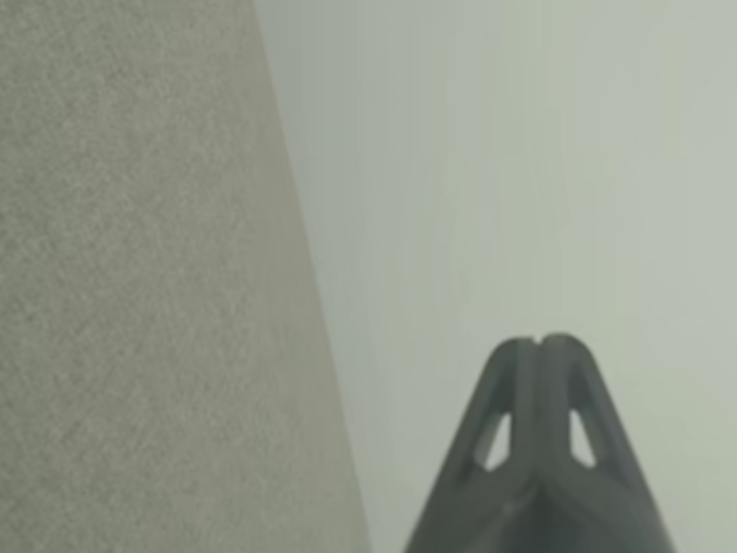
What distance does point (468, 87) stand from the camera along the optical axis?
60.1cm

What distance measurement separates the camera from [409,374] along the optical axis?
0.765 m

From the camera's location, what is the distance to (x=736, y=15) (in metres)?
0.524

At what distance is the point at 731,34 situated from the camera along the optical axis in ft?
1.746

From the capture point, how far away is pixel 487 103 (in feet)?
1.983

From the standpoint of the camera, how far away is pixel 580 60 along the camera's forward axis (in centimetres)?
56.9

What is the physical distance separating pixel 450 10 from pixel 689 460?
468mm

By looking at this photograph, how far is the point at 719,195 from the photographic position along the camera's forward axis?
0.595 meters

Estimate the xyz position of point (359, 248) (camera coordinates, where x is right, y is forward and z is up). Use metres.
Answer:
(-0.005, 0.700, 0.024)

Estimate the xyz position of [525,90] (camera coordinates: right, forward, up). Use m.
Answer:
(0.114, 0.591, 0.137)

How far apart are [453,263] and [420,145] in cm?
10.7

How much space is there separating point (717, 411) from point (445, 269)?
284 mm

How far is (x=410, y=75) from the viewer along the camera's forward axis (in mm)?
608

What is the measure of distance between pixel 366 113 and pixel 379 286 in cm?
15.5

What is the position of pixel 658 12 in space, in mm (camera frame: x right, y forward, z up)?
(197, 537, 184)

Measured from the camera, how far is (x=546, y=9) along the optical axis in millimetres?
557
